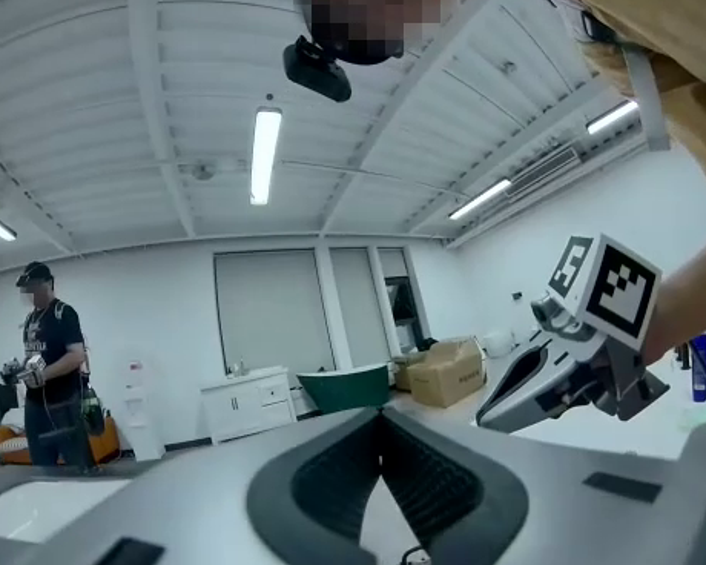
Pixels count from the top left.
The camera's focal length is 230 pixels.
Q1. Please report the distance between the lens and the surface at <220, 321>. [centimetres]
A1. 299.2

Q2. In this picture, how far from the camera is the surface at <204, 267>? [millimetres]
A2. 3081

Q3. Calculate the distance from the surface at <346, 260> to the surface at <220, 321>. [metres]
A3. 2.219

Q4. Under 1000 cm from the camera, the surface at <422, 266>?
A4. yes

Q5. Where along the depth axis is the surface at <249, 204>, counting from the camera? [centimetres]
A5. 285.2

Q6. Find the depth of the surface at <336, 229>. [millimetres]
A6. 3813

